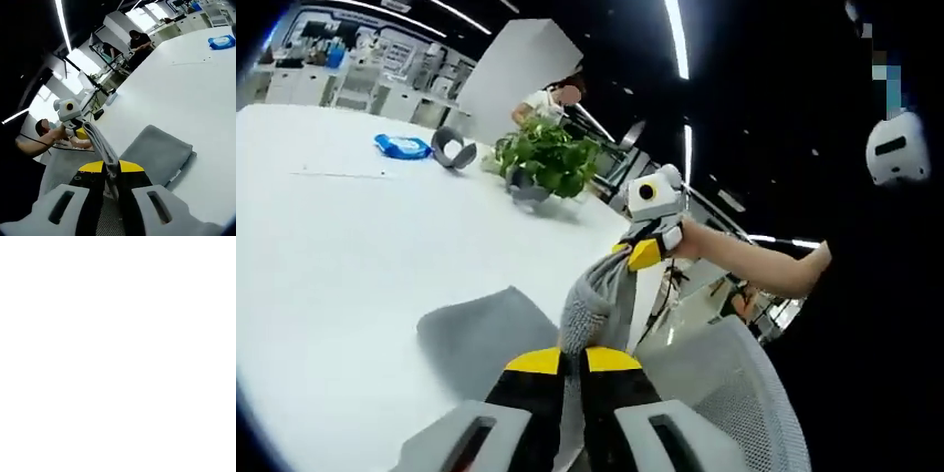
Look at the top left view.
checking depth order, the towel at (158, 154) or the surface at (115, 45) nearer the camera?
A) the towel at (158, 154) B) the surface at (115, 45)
A
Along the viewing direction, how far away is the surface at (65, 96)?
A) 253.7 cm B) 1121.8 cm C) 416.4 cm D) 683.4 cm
C
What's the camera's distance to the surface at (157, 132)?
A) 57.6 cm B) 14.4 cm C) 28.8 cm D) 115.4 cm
C
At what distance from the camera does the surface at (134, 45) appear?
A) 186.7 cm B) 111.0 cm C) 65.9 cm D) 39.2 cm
A
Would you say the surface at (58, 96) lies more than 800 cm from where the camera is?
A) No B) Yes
A
